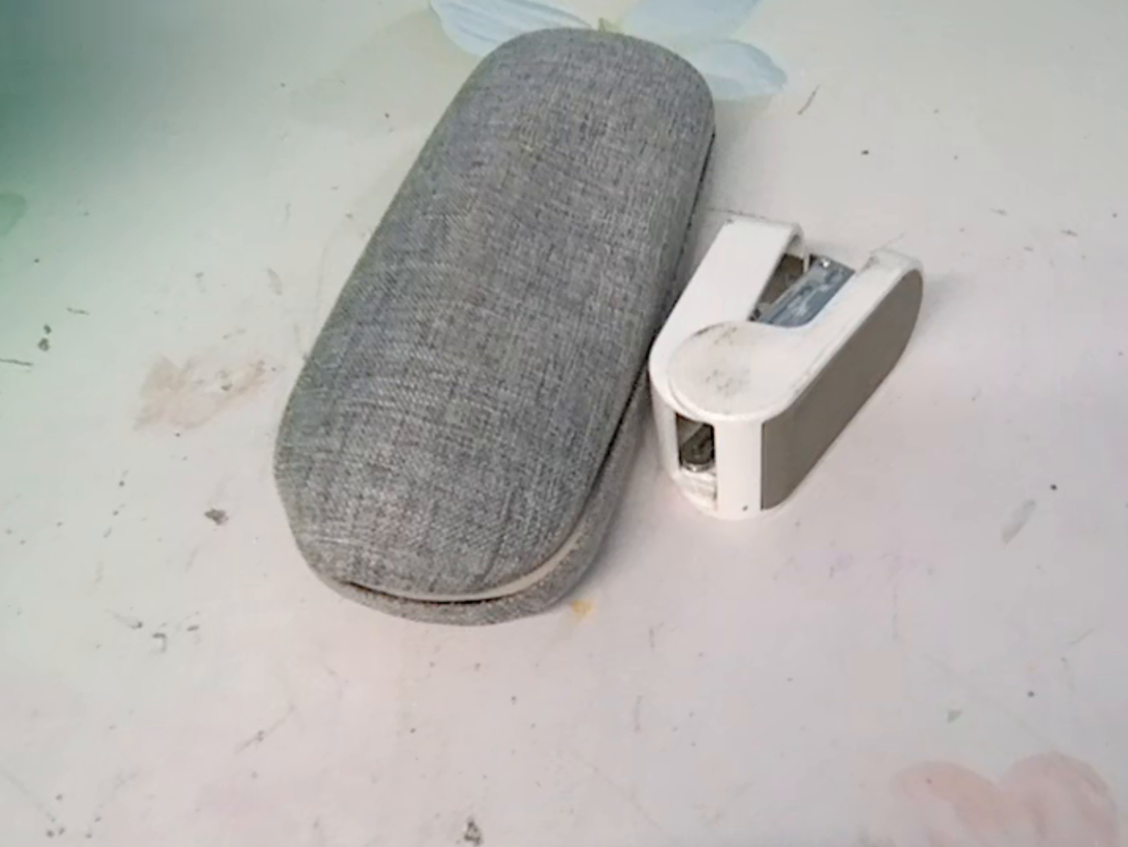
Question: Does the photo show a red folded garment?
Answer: Nope.

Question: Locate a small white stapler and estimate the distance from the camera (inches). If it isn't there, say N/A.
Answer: [781, 357], 8 inches

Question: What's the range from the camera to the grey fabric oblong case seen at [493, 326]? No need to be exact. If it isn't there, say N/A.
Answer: 8 inches.

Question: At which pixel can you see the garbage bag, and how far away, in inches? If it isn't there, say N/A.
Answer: N/A

